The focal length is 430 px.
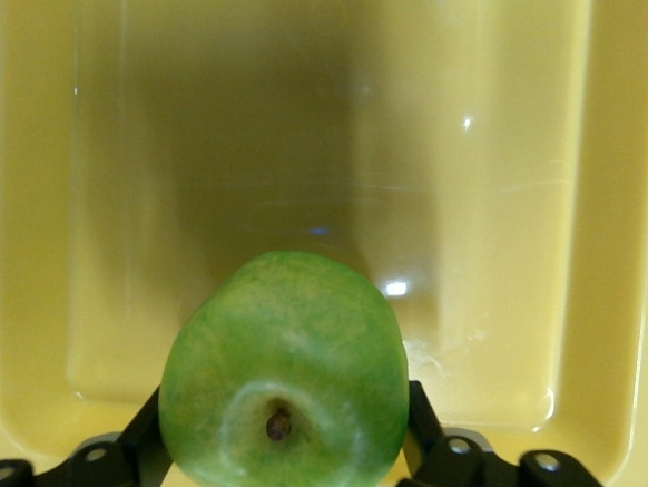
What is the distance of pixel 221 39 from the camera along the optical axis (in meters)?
0.175

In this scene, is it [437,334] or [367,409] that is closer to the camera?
[367,409]

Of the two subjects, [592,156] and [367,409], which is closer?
[367,409]

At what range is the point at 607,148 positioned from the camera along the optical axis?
0.547 feet

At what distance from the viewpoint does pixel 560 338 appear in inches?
7.12

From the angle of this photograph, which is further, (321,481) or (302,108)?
(302,108)

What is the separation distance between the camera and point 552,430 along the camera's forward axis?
0.181 meters

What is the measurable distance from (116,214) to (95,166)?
0.022 meters

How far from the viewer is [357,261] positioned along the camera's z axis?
0.180m

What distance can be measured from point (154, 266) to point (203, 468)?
9.2 cm

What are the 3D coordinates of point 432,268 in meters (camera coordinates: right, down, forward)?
(0.045, 0.010, 0.180)

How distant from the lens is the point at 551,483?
0.309 feet

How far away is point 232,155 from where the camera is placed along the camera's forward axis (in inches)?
7.03

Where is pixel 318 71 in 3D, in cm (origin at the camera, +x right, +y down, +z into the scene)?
(-0.2, -7.0, 17.5)

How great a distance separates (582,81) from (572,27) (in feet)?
0.073

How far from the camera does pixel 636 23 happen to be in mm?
158

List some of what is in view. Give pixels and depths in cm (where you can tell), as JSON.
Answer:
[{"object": "tray floor", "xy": [294, 136]}, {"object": "apple", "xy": [286, 376], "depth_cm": 11.0}]

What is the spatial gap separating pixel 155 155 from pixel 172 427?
111 mm
